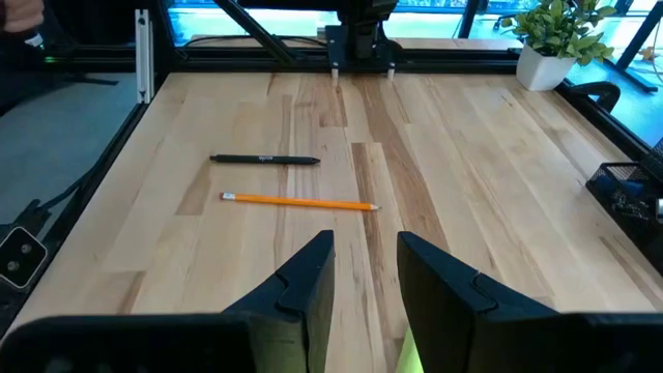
Determine the left-right offset of the orange pencil from the fingertips. Answer in mm. Count right as positive.
-143

fingertips to the black pen, forward component along the gripper's axis only, in mm?
333

Should the end effector go left or right so it's aligned with the black pen?
left

